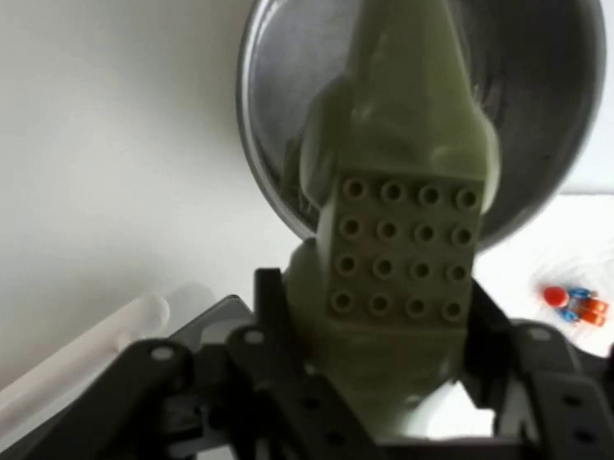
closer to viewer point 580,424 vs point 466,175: point 580,424
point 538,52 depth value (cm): 28.3
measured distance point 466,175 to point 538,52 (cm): 17.8
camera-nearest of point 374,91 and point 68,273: point 374,91
